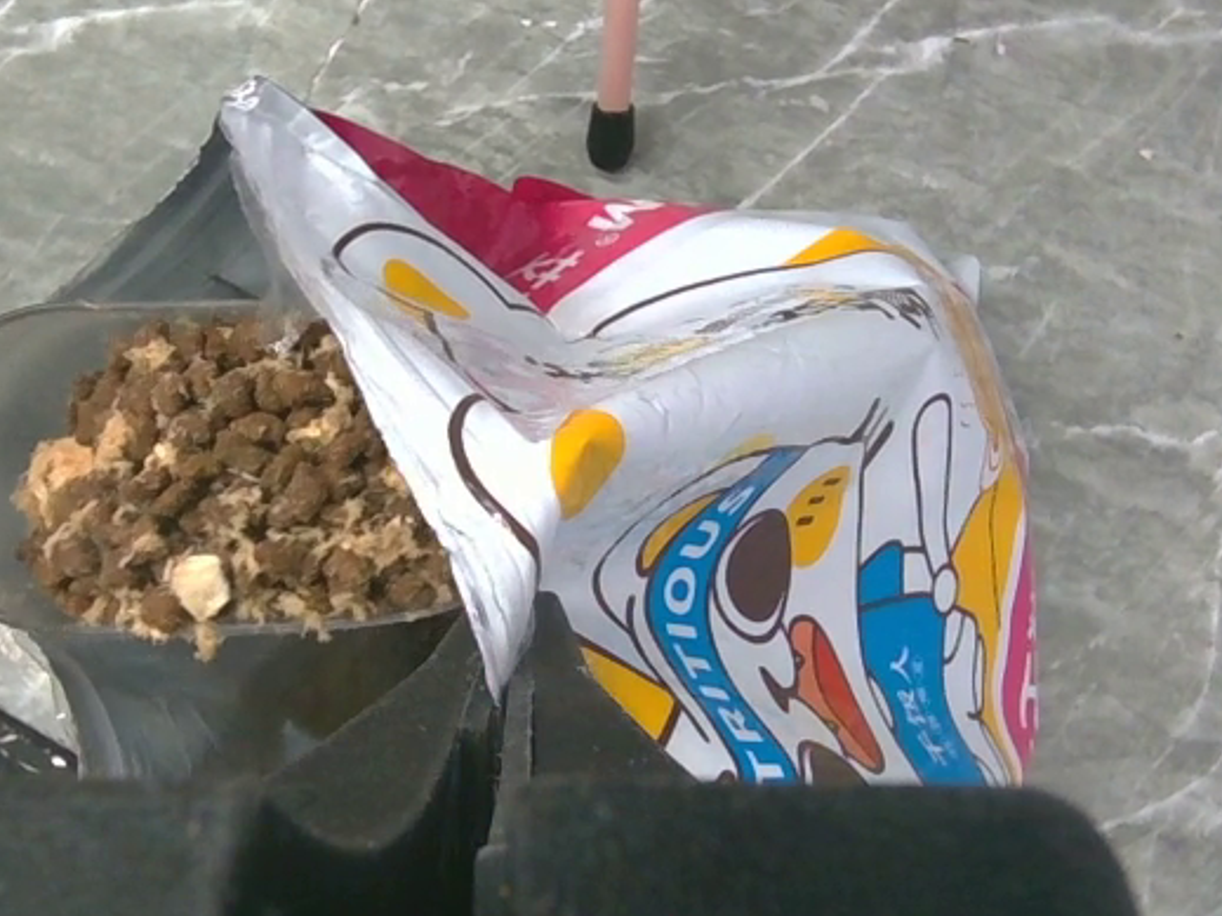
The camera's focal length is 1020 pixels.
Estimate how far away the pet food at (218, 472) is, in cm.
18.1
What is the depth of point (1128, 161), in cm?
43.5
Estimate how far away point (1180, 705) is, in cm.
40.2
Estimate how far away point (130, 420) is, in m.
0.18
